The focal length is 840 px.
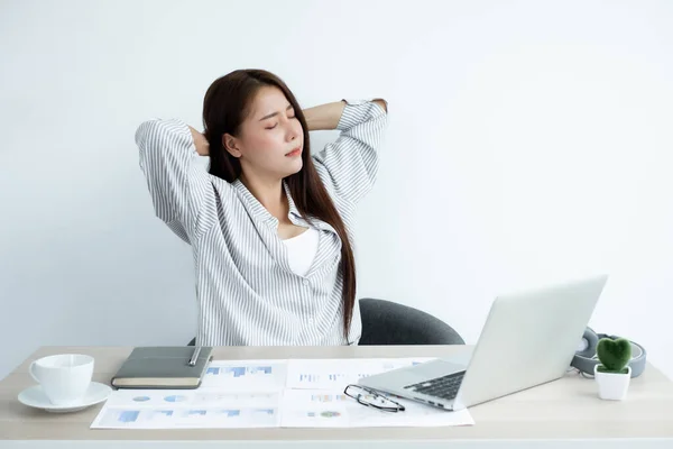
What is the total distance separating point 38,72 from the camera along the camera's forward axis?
259 centimetres

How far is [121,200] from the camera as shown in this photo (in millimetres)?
2666

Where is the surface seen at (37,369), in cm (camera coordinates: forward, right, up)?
(142, -50, -24)

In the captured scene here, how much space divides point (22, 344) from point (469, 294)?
57.7 inches

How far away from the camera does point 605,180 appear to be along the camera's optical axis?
2.73 metres

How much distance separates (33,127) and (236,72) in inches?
29.2

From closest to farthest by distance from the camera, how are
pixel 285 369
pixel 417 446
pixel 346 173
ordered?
pixel 417 446 < pixel 285 369 < pixel 346 173

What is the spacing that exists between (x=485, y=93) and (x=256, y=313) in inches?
41.6

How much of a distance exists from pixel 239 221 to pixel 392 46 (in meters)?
0.80

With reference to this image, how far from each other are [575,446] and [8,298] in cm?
200

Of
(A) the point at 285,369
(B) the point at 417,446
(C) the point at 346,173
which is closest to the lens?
(B) the point at 417,446

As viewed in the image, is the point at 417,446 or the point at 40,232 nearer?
the point at 417,446

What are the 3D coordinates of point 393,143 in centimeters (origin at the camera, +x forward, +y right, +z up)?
(268, 18, 26)

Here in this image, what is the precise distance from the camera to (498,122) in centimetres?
269

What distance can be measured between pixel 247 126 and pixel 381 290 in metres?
0.78

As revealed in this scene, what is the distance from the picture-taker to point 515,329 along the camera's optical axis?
146 centimetres

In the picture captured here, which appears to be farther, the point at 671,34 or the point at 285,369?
the point at 671,34

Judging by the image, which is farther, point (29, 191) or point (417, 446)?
point (29, 191)

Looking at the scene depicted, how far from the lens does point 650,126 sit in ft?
8.89

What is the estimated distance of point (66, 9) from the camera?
257cm

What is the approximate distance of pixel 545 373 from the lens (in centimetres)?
160

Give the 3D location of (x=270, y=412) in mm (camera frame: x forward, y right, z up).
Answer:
(1438, -112, -321)

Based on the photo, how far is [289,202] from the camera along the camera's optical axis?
7.75 feet
